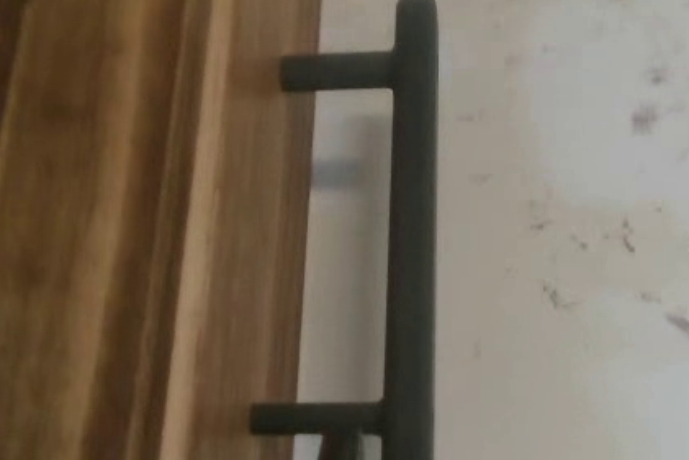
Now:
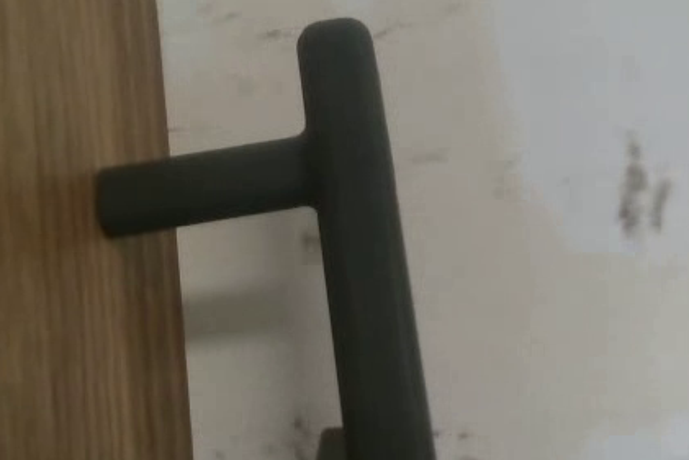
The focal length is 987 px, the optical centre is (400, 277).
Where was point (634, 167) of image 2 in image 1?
out of view
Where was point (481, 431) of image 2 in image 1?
out of view
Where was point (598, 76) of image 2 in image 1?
out of view
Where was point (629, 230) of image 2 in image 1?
out of view
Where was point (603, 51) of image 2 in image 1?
out of view
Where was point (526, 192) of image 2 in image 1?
out of view
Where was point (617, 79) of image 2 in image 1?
out of view
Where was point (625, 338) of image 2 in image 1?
out of view
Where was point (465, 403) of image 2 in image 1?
out of view
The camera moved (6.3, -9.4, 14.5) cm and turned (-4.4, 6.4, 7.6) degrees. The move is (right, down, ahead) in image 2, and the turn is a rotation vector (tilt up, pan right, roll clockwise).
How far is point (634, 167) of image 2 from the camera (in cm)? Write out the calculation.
Match in image 1: out of view, so can't triangulate
Estimated depth ≈ 25.2 cm
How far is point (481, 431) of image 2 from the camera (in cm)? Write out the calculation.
Match in image 1: out of view, so can't triangulate
Estimated depth ≈ 23.7 cm
